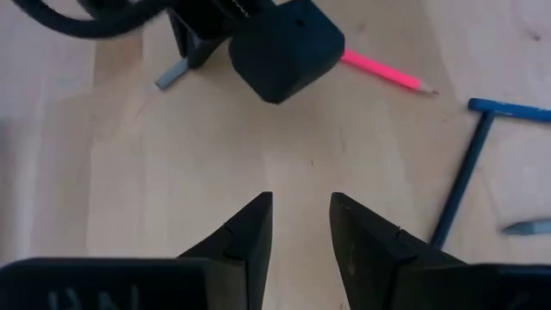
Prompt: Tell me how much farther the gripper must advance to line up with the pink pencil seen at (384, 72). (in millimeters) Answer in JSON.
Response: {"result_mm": 118}

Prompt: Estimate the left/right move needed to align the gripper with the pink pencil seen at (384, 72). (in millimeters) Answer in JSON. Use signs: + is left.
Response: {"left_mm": -68}

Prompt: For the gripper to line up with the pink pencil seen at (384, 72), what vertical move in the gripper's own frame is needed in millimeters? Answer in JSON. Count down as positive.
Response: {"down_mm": -45}

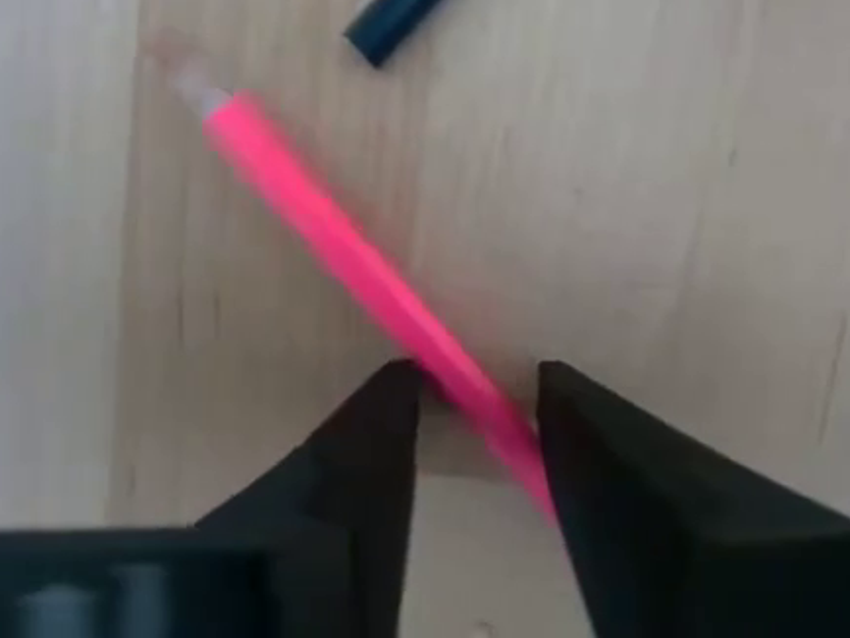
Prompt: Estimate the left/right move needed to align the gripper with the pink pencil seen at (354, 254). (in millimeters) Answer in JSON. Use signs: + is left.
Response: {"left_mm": 20}

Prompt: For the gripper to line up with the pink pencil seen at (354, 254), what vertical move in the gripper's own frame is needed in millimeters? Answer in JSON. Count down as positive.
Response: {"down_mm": -27}

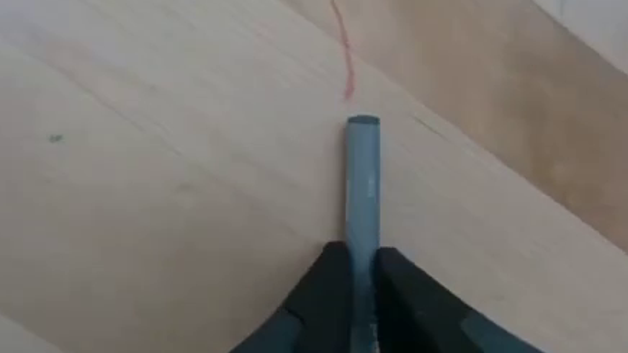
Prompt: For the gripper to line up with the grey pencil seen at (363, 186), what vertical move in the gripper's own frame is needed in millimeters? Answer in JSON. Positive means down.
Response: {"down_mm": -21}

